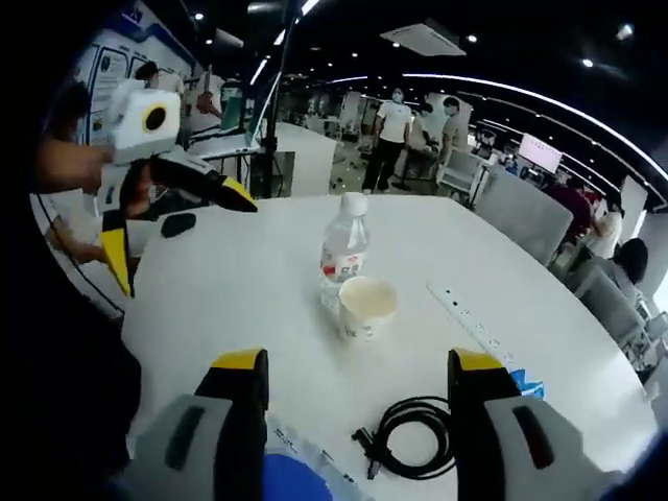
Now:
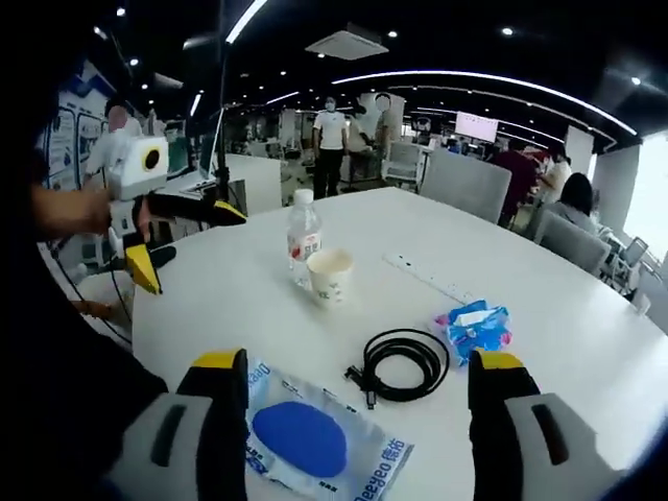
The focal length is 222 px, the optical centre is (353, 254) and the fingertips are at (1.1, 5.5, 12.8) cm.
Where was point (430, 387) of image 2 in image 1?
[442, 468]
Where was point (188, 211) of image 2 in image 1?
[193, 185]
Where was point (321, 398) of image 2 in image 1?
[318, 459]
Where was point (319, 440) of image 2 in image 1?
out of view
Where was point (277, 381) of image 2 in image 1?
[271, 429]
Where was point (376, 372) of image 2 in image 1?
[388, 441]
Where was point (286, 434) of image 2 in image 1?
[272, 490]
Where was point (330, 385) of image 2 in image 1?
[331, 447]
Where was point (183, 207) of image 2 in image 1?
[188, 179]
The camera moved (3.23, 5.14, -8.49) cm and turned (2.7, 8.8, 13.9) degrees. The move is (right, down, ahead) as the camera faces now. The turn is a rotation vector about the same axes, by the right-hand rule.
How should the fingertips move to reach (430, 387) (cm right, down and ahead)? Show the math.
Same point in image 1: (442, 468)
Lens distortion: too large to triangulate
Depth ≈ 24.1 cm
Right of the camera ≈ 10.2 cm
Down from the camera ≈ 17.5 cm
Offset = (right, down, depth) - fingertips = (10.2, 17.5, 24.1) - (1.1, 5.5, 12.8) = (9.1, 12.0, 11.3) cm
Between the fingers? no
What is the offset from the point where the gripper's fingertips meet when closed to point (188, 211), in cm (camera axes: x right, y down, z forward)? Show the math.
Same point in image 1: (193, 185)
Lens distortion: too large to triangulate
Depth ≈ 21.2 cm
Right of the camera ≈ -20.3 cm
Down from the camera ≈ -5.3 cm
Offset = (right, down, depth) - fingertips = (-20.3, -5.3, 21.2) - (1.1, 5.5, 12.8) = (-21.4, -10.8, 8.4) cm
Between the fingers? no
